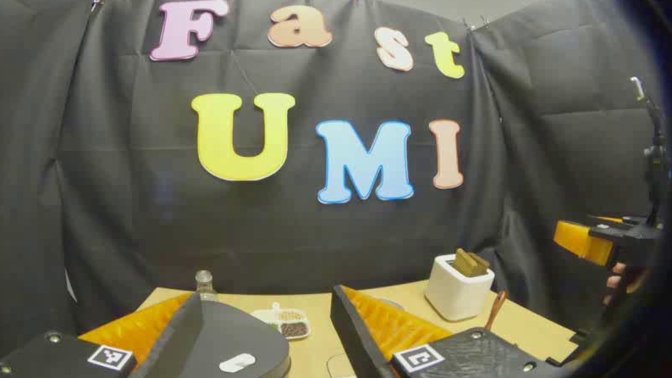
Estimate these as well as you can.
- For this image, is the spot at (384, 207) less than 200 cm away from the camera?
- Yes
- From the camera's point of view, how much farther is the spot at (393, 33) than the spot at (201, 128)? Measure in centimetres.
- 21.1 cm
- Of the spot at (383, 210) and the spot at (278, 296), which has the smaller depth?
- The spot at (278, 296)
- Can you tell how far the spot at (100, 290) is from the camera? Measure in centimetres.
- 69.9 cm
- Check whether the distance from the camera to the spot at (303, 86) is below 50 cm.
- No
